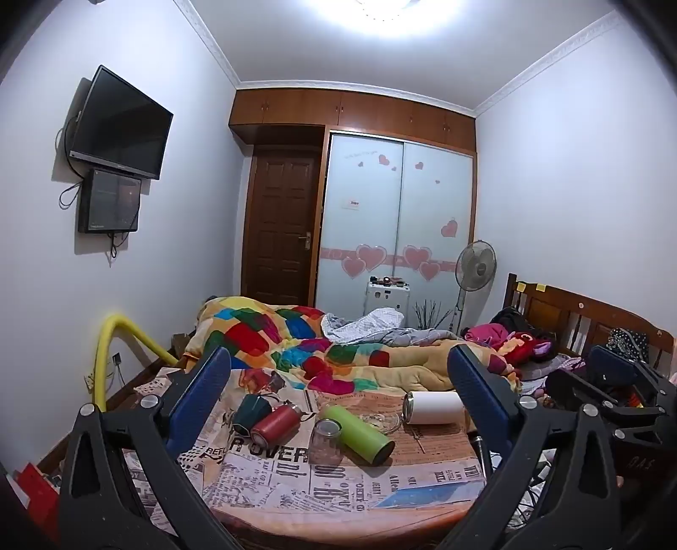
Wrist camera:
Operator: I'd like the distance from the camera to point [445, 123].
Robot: approximately 220.6 centimetres
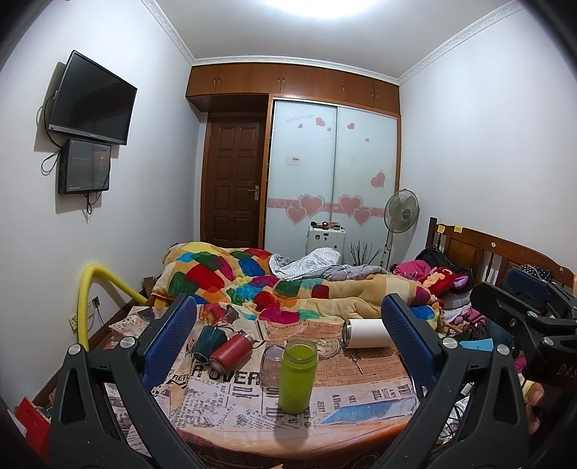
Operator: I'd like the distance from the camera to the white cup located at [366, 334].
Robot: approximately 50.9 centimetres
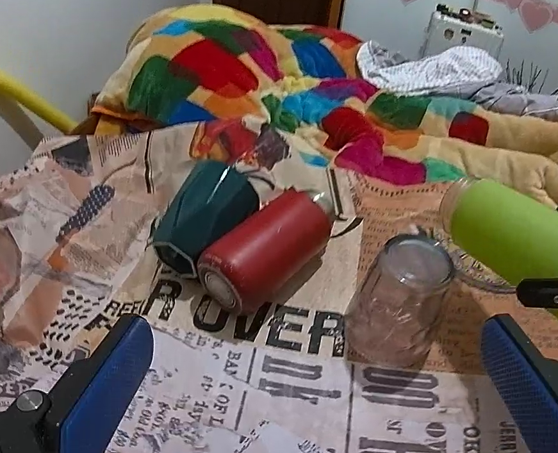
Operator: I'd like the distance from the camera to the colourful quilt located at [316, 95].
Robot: approximately 82.8 centimetres
